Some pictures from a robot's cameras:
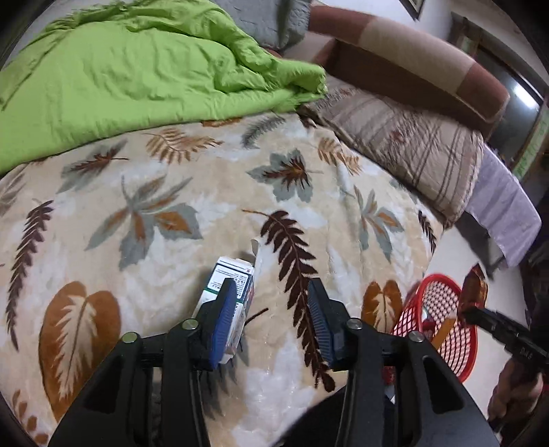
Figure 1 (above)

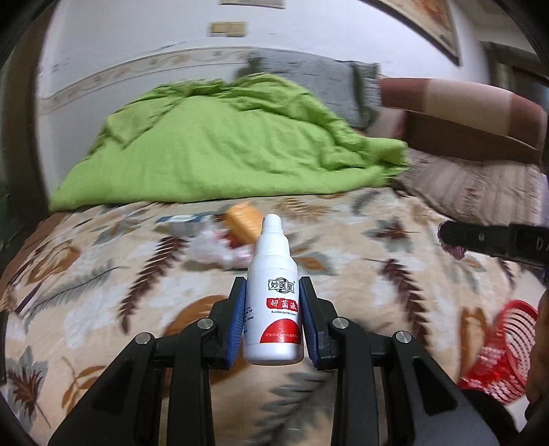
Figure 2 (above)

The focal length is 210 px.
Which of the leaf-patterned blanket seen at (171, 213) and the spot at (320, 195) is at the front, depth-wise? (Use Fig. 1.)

leaf-patterned blanket seen at (171, 213)

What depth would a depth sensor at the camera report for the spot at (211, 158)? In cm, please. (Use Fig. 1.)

32.2

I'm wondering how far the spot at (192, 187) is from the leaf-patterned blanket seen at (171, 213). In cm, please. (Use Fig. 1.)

5.3

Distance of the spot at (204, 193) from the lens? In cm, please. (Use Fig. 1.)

28.0

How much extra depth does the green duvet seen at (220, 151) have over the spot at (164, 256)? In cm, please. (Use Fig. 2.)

26.5

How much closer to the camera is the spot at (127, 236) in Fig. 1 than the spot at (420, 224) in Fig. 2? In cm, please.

23.3

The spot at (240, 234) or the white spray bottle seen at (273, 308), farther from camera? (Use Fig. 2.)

spot at (240, 234)

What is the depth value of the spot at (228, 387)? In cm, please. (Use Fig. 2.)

14.7

